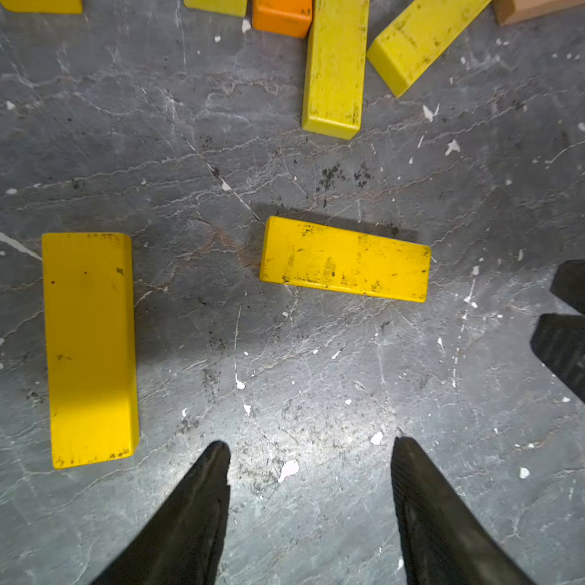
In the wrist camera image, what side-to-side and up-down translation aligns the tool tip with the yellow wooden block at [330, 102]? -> The offset is 1 cm right and 9 cm up.
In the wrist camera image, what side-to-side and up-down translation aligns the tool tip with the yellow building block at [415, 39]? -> The offset is 6 cm right and 12 cm up.
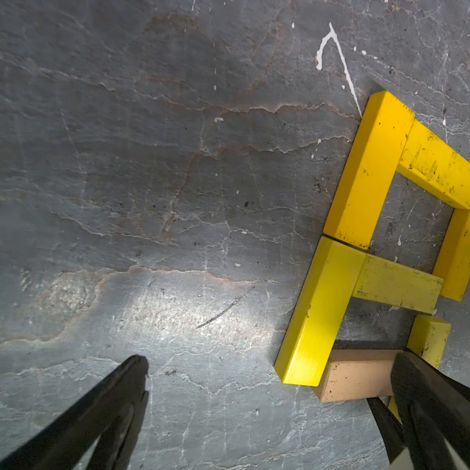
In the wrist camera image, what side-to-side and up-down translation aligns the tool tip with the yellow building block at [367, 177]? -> The offset is 6 cm right and 4 cm up.
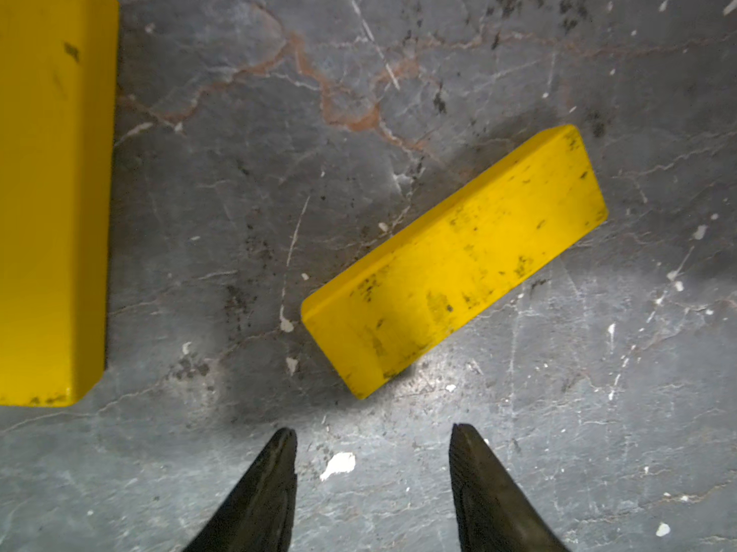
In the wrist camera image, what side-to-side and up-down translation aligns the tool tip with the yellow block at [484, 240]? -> The offset is 3 cm right and 5 cm up.
